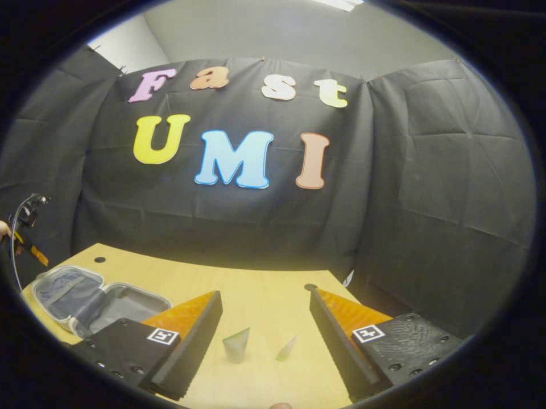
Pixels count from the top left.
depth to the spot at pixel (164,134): 801 mm
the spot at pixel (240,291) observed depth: 567 mm
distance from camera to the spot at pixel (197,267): 674 mm
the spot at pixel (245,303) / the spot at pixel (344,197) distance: 725 mm
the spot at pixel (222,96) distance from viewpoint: 819 mm
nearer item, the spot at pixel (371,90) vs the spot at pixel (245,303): the spot at pixel (245,303)
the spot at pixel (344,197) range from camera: 896 mm
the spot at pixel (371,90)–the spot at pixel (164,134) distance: 1353 mm
